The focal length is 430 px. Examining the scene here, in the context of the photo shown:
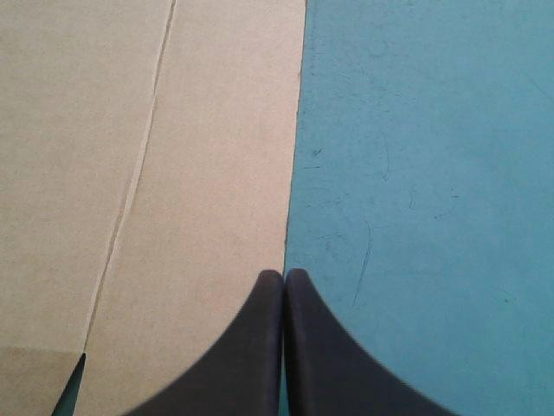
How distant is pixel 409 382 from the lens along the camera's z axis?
22.1 centimetres

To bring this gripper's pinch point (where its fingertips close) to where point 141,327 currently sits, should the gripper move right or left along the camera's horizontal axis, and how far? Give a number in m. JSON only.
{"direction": "left", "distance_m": 0.074}

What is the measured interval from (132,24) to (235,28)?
78 millimetres

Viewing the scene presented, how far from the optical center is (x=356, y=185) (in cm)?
26.7

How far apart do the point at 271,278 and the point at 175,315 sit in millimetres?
143

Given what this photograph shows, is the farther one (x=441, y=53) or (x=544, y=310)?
(x=441, y=53)

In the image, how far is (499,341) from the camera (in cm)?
22.9

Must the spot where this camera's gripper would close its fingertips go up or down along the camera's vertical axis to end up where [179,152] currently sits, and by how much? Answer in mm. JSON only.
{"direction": "up", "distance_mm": 55}

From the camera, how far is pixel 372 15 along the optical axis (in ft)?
1.06

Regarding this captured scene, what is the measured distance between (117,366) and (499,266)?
216mm

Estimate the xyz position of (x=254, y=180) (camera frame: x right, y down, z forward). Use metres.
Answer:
(-0.014, -0.004, 0.269)

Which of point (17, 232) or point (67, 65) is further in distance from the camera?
point (67, 65)

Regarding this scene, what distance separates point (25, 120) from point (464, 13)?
32.2 cm

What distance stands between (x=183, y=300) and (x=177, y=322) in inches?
0.48

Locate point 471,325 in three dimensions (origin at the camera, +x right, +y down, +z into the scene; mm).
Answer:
(105, 74, 232)

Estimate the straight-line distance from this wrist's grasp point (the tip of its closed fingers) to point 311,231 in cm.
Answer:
13.4

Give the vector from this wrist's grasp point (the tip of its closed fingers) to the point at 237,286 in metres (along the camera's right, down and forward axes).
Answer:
(-0.023, 0.024, 0.119)

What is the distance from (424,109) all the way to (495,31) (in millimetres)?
90

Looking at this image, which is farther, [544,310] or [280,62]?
[280,62]

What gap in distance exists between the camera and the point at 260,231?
0.26 m

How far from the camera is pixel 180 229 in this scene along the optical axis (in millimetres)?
256

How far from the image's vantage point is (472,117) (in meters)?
0.29

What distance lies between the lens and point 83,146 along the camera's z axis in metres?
0.28

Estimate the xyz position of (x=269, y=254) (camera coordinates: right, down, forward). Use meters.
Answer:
(-0.004, 0.039, 0.249)

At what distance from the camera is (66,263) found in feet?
0.81
